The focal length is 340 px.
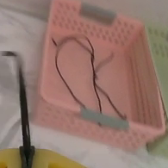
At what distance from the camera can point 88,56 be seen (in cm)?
73.6

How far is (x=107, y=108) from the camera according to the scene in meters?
0.655

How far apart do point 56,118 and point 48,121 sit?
18mm

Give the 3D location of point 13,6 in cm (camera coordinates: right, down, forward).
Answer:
(-16.3, -17.9, 75.6)

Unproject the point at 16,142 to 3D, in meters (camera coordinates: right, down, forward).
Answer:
(-0.108, 0.094, 0.534)

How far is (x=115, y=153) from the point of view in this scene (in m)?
0.601

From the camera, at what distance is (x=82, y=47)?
0.748 metres

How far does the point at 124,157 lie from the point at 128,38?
0.281 m

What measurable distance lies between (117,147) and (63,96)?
0.427 ft

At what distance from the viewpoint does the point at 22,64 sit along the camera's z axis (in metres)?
0.648

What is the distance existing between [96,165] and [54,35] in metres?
0.304

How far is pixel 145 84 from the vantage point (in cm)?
66.5

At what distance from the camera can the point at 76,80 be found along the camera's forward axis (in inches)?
26.49

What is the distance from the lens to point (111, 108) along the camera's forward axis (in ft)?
2.167

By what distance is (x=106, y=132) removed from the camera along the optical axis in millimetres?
568

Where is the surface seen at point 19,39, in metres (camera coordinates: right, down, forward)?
(-0.136, -0.094, 0.695)
